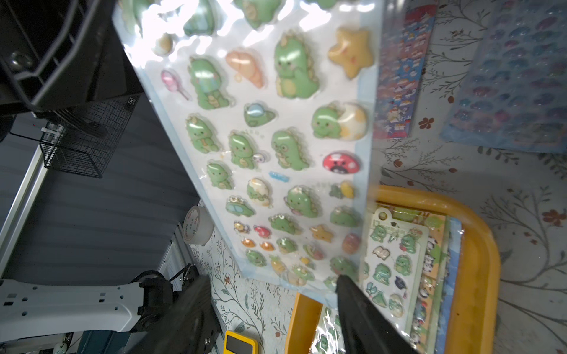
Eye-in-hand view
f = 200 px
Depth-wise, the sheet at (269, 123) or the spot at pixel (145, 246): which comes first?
Going with the sheet at (269, 123).

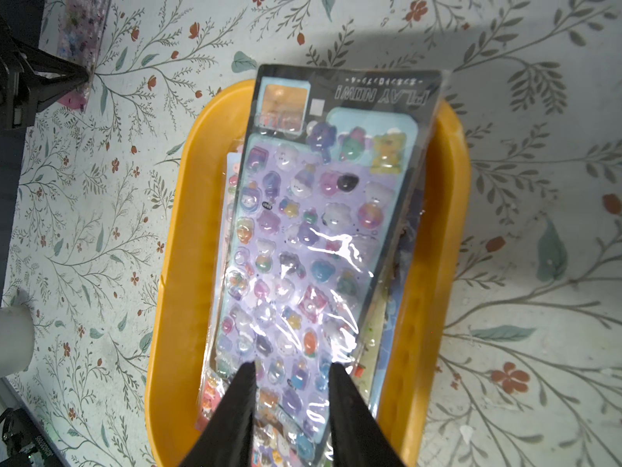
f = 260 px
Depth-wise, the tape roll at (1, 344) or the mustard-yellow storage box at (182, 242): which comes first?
Going with the mustard-yellow storage box.

